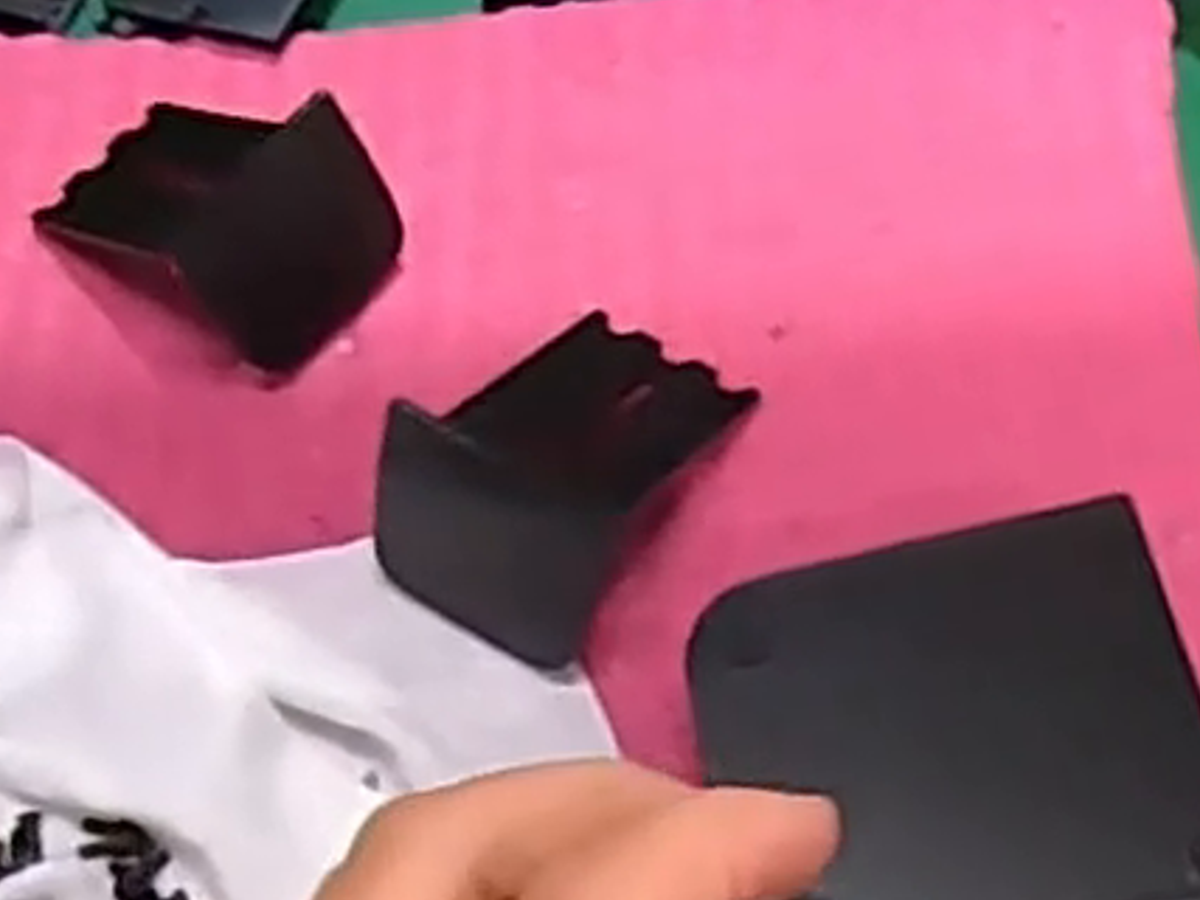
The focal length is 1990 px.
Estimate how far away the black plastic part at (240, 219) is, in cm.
33.8
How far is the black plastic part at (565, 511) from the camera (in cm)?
31.3
